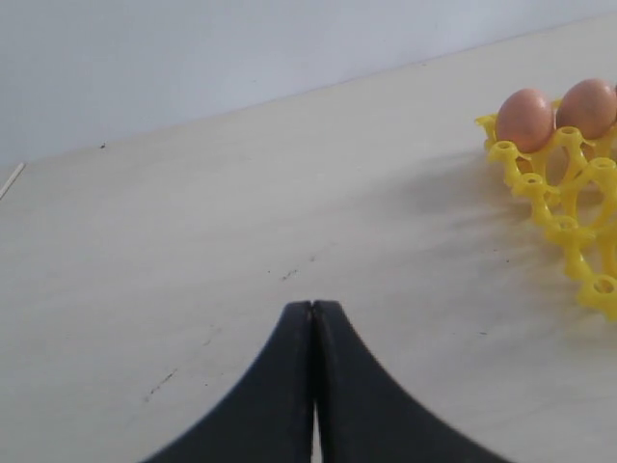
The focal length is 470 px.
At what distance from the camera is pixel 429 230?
0.376 meters

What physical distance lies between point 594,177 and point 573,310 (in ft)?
0.297

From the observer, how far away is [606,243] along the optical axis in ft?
0.955

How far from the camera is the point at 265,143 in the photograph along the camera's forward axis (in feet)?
1.857

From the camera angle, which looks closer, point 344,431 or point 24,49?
point 344,431

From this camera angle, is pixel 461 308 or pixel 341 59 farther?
pixel 341 59

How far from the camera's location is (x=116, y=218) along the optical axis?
0.493 metres

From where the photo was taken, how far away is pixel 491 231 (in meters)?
0.361

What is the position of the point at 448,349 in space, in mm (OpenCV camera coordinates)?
(86, 85, 291)

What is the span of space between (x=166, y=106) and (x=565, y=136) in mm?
484

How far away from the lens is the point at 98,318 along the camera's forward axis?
0.377 meters

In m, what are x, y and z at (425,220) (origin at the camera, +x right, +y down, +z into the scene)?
(0.097, 0.008, 0.387)

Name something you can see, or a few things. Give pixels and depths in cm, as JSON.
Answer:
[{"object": "bare table", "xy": [192, 241], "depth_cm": 43.2}]

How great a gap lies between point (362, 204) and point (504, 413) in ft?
0.693

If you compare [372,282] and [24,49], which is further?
[24,49]

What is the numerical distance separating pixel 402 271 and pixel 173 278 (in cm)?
18.8

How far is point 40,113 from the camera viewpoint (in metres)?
0.619

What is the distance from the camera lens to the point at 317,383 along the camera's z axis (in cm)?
9.8
